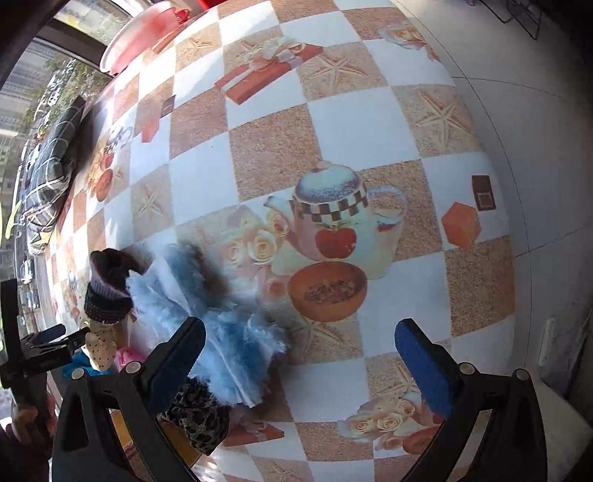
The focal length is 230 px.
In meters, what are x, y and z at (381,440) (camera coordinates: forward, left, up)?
(0.143, -0.073, -0.165)

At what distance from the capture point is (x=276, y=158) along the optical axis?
6.14 inches

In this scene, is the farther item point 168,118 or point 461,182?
point 168,118

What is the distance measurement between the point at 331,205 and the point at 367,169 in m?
0.035

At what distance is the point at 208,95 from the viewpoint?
16.8cm

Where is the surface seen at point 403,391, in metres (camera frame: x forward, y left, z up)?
(0.140, -0.081, -0.106)

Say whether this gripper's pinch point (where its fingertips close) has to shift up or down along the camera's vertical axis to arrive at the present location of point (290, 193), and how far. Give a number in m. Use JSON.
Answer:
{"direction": "up", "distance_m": 0.078}

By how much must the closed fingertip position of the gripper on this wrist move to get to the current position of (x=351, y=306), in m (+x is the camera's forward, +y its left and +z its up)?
(0.019, -0.035, 0.001)

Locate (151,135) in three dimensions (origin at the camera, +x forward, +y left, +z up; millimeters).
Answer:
(186, 162, 129)

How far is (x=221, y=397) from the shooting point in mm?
136

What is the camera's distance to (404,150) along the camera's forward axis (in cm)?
13.4

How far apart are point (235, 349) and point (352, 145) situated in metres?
0.161

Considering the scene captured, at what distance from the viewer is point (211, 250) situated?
0.171 m

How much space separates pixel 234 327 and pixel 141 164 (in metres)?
0.198

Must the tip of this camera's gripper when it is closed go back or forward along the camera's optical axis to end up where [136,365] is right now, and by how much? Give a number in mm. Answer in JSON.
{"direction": "back", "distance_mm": 69}

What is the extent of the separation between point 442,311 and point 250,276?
14.0 centimetres

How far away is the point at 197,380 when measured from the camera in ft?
0.460

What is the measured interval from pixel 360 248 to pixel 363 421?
0.470 feet

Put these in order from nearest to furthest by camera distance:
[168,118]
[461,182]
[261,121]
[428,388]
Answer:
[428,388] → [461,182] → [261,121] → [168,118]

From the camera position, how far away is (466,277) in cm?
12.7

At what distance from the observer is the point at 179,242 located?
179mm

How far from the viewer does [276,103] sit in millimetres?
154

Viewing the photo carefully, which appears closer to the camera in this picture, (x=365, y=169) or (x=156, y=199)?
(x=365, y=169)

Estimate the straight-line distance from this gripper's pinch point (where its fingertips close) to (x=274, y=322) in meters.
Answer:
0.040

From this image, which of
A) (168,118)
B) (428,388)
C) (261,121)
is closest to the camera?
(428,388)

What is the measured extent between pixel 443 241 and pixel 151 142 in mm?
282
